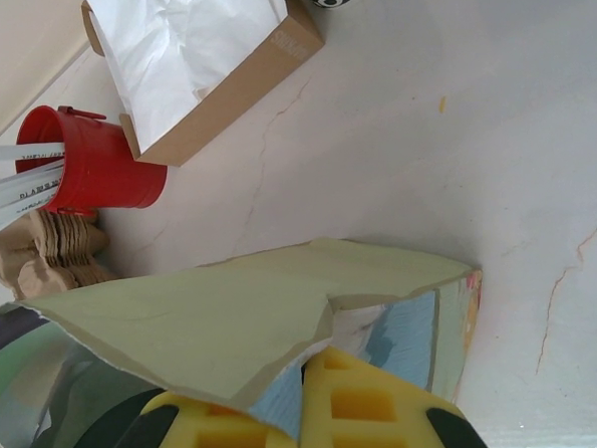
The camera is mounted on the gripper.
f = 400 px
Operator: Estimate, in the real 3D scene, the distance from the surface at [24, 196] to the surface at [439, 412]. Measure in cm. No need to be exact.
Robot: 37 cm
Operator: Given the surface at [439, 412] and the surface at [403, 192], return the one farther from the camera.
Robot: the surface at [403, 192]
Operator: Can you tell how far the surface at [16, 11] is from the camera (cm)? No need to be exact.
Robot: 48 cm
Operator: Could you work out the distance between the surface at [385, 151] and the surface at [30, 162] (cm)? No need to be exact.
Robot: 32 cm
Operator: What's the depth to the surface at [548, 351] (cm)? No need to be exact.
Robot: 26 cm
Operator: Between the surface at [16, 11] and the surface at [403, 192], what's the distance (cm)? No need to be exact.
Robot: 52 cm
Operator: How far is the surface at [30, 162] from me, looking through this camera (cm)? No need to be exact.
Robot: 35 cm
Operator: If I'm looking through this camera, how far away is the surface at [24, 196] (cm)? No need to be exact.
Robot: 33 cm
